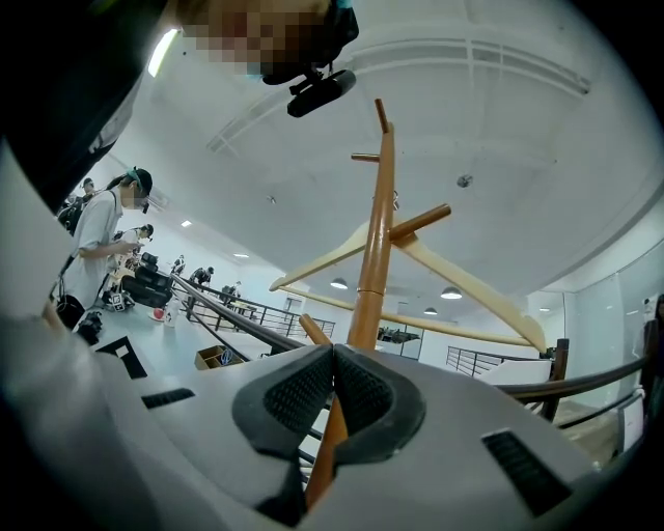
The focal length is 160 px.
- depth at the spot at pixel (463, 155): 159.4 centimetres
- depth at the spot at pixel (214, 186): 311.7 centimetres
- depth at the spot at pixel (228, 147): 230.1 centimetres
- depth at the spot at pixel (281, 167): 269.8 centimetres
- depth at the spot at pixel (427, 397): 4.1 centimetres
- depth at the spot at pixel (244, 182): 312.7 centimetres
